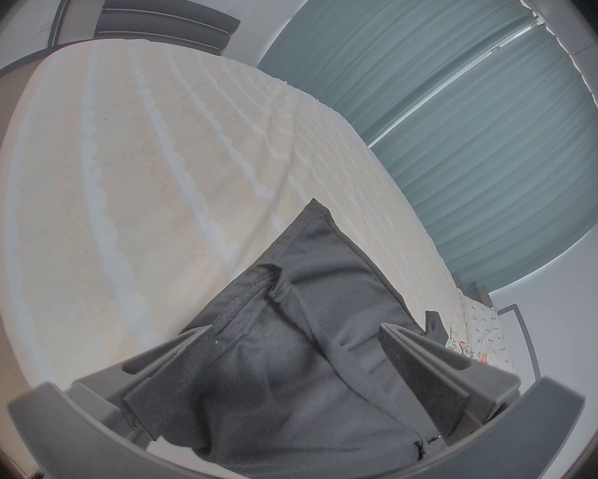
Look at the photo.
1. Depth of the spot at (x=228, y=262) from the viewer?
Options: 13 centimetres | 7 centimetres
13 centimetres
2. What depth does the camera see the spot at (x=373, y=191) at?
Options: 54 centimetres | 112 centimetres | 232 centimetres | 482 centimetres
54 centimetres
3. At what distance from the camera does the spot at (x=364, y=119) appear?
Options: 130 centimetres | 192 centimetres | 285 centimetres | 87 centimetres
130 centimetres
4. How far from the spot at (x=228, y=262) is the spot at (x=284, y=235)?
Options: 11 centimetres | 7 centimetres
7 centimetres
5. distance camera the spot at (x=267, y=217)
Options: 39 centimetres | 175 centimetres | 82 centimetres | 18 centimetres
18 centimetres
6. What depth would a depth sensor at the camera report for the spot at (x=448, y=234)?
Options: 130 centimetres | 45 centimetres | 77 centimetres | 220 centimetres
130 centimetres
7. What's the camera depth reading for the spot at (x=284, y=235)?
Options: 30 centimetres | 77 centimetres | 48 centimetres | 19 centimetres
19 centimetres
